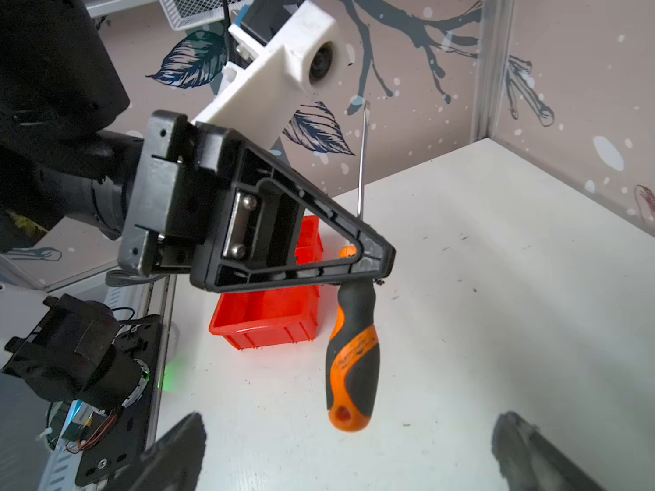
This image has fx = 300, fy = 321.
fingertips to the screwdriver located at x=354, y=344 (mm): 39
